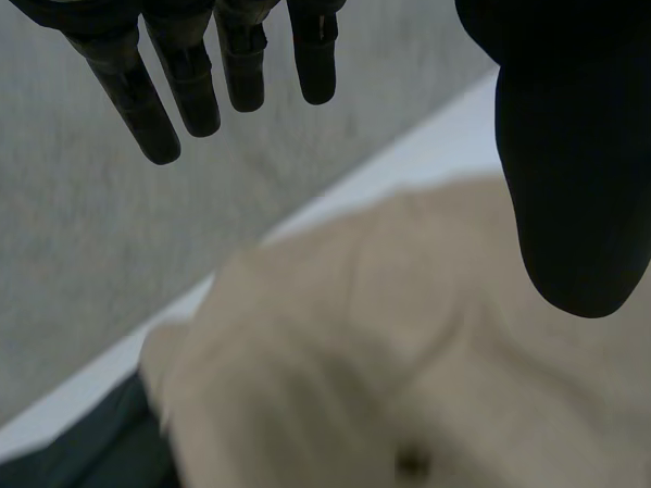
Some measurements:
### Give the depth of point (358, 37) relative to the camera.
0.734 m.

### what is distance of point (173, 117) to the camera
0.611 m.

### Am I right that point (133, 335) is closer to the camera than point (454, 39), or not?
Yes.

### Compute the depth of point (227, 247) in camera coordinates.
0.676 m.

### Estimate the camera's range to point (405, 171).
0.628 m.

